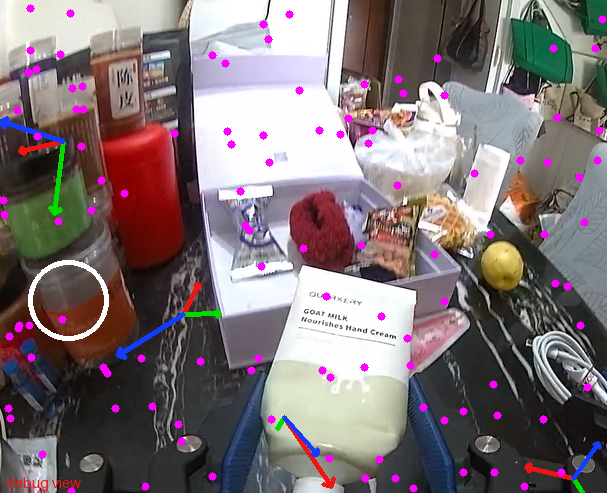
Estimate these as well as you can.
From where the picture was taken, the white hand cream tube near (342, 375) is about 0.109 m away.
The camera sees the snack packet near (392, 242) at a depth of 0.341 m.
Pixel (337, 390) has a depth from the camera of 0.104 m.
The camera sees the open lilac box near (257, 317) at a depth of 0.248 m.
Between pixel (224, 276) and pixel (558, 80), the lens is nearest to pixel (224, 276).
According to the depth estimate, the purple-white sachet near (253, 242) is 0.367 m from the camera.
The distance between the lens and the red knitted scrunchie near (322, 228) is 0.354 m.
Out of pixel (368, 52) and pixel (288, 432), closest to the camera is pixel (288, 432).
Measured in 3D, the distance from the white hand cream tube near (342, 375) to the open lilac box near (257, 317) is 0.147 m.
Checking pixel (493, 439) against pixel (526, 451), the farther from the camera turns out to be pixel (526, 451).
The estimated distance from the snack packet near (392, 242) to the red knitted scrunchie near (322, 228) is 0.073 m.
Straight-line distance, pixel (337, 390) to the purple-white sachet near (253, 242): 0.275 m.
